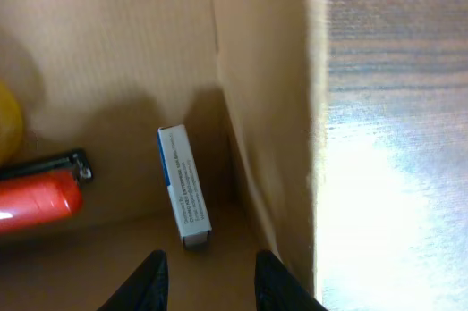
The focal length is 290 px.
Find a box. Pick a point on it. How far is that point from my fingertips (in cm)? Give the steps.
Where the fingertips would meet: pixel (212, 264), depth: about 9.5 cm
Box: pixel (177, 162), depth: about 13.3 cm
Ahead = object depth - fingertip depth = 13.3 - 9.5 = 3.8 cm
Right of the fingertips: about -1.6 cm
Down from the fingertips: about -3.3 cm
Total distance = sqrt(ahead^2 + right^2 + down^2) = sqrt(3.8^2 + (-1.6)^2 + (-3.3)^2) = 5.3 cm
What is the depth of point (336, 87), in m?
0.167
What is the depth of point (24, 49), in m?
0.135
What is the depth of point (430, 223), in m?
0.218
